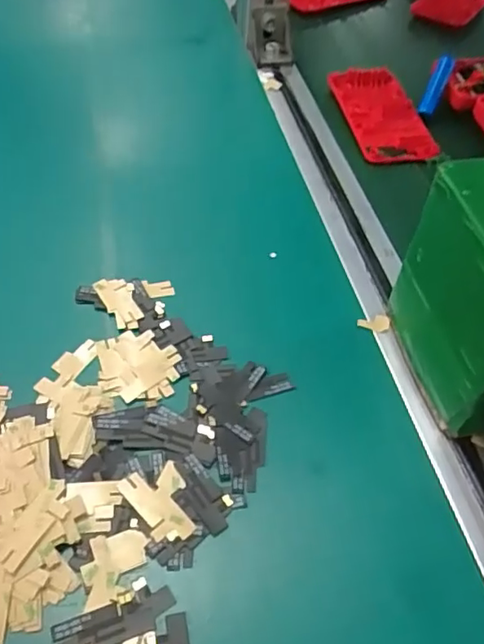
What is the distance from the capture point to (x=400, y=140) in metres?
0.45

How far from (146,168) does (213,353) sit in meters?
0.87

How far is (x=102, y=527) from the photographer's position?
25.8cm

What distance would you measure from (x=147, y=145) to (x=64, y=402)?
33.54 inches

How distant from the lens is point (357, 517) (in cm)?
72.0

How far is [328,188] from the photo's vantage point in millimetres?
417

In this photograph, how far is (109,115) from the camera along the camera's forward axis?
98.9 cm

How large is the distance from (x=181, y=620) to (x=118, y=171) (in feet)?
3.35

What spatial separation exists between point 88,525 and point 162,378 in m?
0.09

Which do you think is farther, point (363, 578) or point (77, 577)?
point (363, 578)

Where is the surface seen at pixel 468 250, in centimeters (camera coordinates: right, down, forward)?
(10.2, -3.2, 25.9)

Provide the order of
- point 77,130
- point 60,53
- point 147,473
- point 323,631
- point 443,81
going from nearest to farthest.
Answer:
point 147,473 < point 443,81 < point 323,631 < point 60,53 < point 77,130

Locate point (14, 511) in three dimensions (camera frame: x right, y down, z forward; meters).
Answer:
(-0.104, 0.087, 0.259)

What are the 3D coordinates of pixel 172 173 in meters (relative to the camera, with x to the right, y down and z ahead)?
(-0.138, -0.295, 1.131)

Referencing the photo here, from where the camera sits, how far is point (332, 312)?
1156 millimetres

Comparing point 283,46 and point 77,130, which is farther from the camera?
point 77,130

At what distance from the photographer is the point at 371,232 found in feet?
1.28

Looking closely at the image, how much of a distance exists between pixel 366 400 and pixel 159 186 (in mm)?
598

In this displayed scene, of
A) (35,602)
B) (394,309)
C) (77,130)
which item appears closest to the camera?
(35,602)

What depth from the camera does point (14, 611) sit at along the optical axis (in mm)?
235

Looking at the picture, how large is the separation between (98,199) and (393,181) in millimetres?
884

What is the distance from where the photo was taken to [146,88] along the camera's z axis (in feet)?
2.99

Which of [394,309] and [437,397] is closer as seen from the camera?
[437,397]
